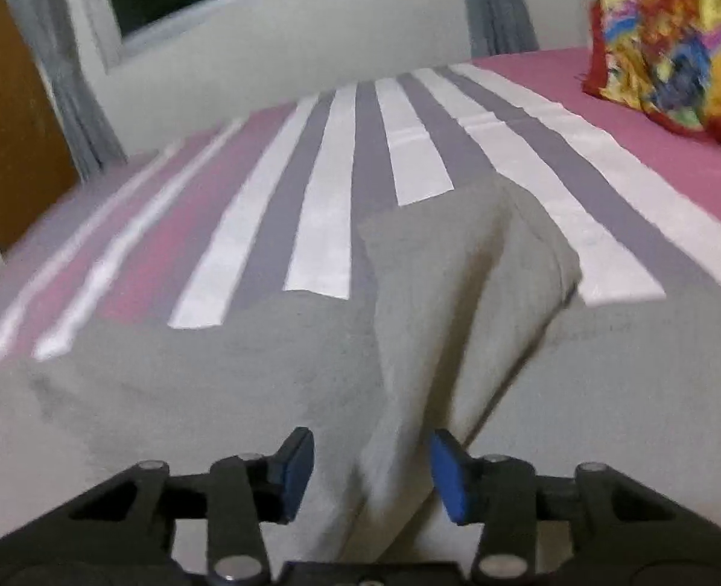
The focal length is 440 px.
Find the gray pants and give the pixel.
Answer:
[446,284]

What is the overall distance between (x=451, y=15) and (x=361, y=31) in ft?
1.29

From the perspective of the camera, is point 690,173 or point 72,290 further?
point 72,290

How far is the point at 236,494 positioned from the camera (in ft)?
0.25

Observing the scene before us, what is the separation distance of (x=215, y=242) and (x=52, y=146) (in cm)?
196.1

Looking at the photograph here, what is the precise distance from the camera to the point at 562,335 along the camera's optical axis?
0.22 m

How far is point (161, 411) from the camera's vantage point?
0.750 feet

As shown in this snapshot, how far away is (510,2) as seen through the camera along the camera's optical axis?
1509 mm

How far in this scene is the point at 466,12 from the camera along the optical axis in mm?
1621

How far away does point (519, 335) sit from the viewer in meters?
0.21

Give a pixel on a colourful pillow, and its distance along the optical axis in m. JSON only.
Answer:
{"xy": [704, 45], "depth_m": 0.364}

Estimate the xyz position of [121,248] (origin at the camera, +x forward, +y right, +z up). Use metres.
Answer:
(0.559, -0.333, 0.067)

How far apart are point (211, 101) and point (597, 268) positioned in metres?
1.88

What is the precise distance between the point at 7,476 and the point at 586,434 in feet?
1.25

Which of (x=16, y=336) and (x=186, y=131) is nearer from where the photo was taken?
(x=16, y=336)

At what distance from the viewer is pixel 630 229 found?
292 millimetres

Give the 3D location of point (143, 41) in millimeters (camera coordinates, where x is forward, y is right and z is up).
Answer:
(1582, -955, 1135)

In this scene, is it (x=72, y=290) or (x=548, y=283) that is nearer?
(x=548, y=283)

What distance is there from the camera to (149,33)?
1.57 m
